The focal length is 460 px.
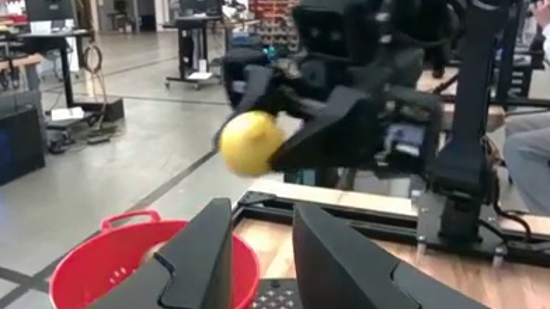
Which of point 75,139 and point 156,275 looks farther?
point 75,139

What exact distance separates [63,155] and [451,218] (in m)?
3.779

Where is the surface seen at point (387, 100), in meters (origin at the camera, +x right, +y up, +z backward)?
(0.074, 0.036, -0.311)

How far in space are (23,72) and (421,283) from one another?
14.551 ft

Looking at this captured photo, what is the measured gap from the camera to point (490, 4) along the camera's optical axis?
0.617 meters

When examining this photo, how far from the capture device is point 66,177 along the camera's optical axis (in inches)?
134.40

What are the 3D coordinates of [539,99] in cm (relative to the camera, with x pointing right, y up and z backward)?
(99.6, 21.1, -183.5)

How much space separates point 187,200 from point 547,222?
2.433 meters

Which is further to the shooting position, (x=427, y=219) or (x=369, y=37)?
(x=427, y=219)

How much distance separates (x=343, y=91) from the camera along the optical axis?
12.43 inches

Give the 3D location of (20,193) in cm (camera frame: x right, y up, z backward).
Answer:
(-185.7, -28.3, -312.1)

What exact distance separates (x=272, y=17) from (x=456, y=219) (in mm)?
5763

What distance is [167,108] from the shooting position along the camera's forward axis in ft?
17.747

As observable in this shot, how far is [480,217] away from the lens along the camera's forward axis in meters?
0.787

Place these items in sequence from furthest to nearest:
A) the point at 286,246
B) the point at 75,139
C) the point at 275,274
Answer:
1. the point at 75,139
2. the point at 286,246
3. the point at 275,274

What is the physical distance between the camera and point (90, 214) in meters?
2.819

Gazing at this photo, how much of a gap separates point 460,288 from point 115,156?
3.559m

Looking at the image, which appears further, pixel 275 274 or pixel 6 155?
pixel 6 155

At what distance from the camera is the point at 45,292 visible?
2.053m

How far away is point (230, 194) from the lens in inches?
122.75

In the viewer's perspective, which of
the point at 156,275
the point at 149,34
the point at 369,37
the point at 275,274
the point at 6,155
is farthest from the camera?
the point at 149,34

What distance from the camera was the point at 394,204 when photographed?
3.000 feet

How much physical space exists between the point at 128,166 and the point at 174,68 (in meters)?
3.296
